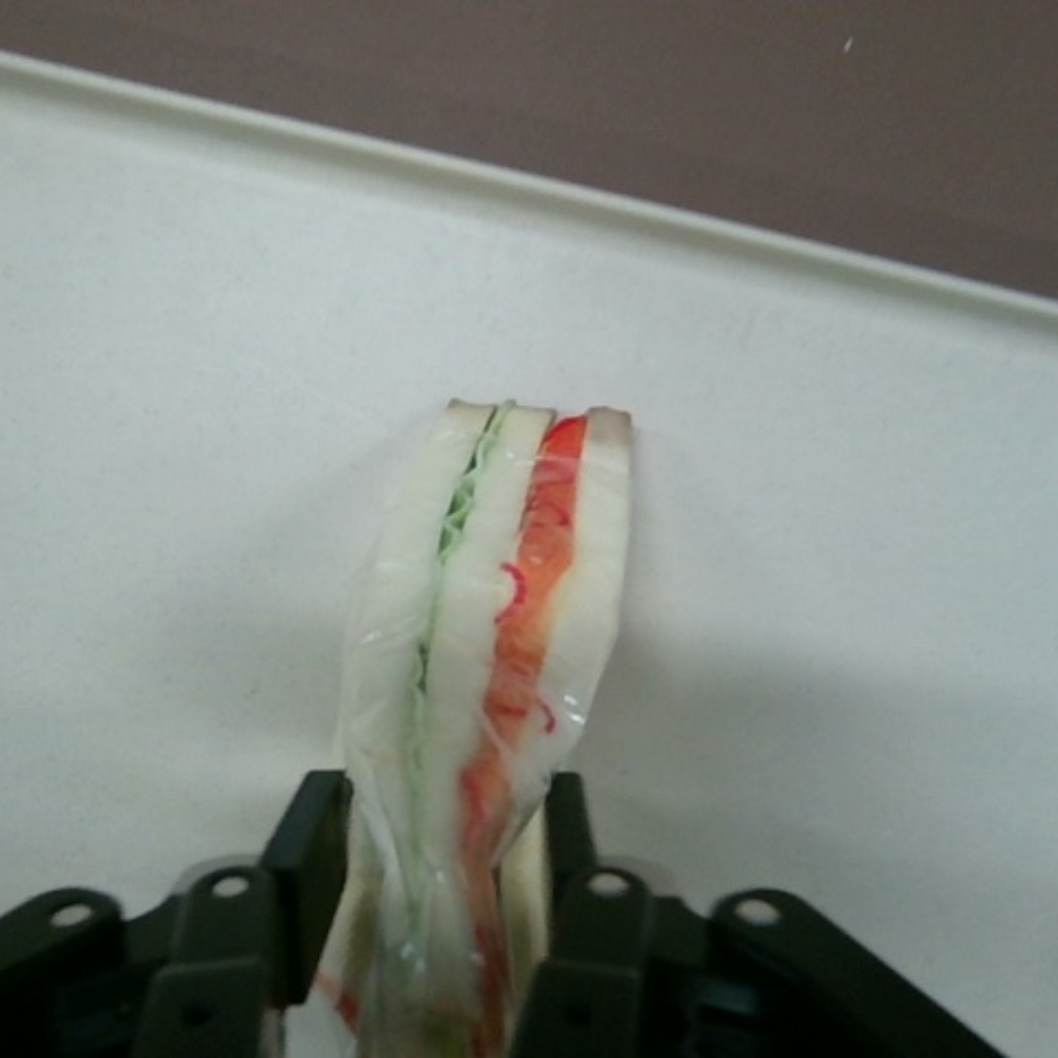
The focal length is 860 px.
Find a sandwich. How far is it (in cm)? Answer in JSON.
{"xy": [483, 662], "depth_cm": 15.5}
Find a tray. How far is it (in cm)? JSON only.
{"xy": [65, 439], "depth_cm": 21.5}
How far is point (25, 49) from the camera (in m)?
0.211
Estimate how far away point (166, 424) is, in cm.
21.5
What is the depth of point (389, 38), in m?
0.212
